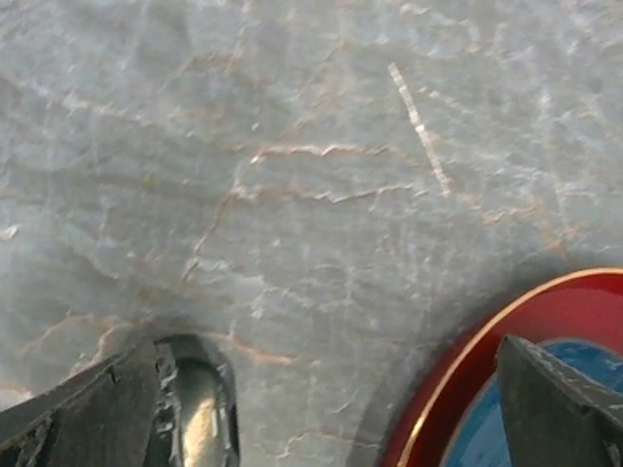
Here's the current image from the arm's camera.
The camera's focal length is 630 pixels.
1. Estimate depth: the point at x=150, y=455.
224 millimeters
2. I need the depth offset of the point at x=257, y=182 relative to the point at x=7, y=259, please.
44 millimeters
3. When you look at this photo, can you tell me which of the two, the point at x=255, y=149 or the point at x=558, y=463, is positioned farther away from the camera that took it?
the point at x=255, y=149
4. Quick check: how far is the point at x=48, y=333 from the point at x=21, y=78?
95 millimeters
